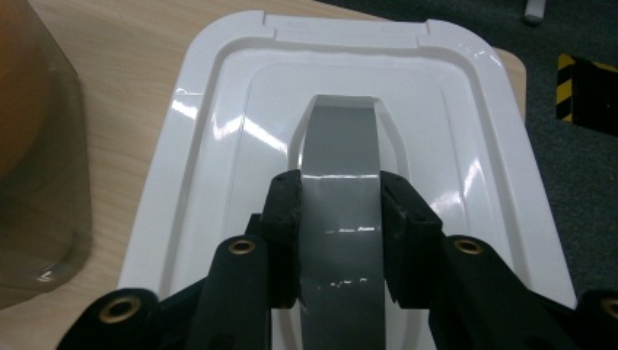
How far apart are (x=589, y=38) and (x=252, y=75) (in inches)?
68.25

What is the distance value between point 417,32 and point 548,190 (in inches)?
40.30

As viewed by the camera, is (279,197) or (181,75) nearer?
(279,197)

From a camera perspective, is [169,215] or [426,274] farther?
[169,215]

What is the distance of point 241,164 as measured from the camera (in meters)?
0.143

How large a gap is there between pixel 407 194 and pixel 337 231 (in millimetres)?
21

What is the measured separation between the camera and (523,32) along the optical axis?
132.1 cm

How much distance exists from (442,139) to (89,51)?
0.316m

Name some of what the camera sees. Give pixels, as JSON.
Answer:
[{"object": "grey handle strap", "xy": [338, 137]}]

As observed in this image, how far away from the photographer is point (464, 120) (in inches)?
6.43

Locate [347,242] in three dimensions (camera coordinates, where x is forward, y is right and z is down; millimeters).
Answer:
(83, 10, 18)

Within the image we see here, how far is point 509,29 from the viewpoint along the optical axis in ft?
4.345

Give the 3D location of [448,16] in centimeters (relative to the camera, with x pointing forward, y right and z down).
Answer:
(135.1, 60.0, -67.8)

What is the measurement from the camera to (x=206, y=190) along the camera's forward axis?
13.5cm

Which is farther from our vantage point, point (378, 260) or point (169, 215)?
point (169, 215)

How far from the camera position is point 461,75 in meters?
0.175

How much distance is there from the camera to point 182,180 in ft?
0.427

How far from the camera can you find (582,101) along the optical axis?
1123 mm
